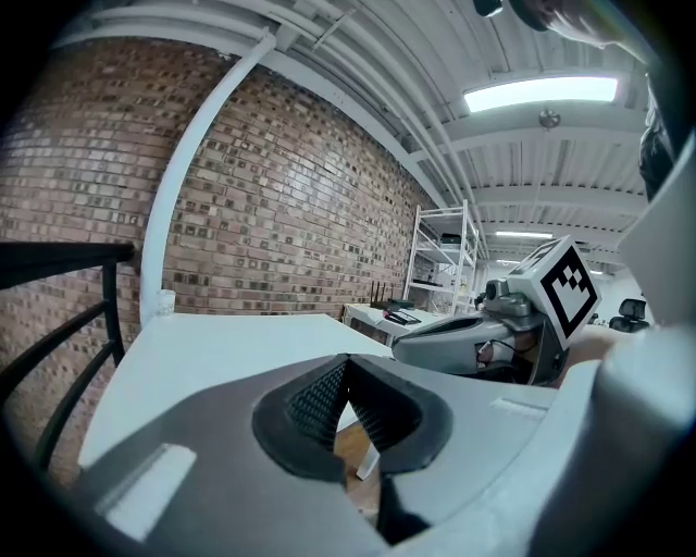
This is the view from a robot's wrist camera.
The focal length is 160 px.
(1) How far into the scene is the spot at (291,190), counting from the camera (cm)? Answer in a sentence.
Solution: The range from the camera to the spot at (291,190) is 93.6 cm.
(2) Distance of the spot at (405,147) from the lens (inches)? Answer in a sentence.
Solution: From the viewpoint of this photo, the spot at (405,147) is 74.6 in away.
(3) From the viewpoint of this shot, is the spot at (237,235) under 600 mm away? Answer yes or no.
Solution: No
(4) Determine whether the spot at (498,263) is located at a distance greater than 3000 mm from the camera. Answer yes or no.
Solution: Yes
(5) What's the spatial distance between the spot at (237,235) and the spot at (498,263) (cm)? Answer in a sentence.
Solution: Going straight from the spot at (237,235) to the spot at (498,263) covers 646.6 cm.
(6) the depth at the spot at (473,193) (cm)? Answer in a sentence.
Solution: The distance from the camera to the spot at (473,193) is 283.7 cm.
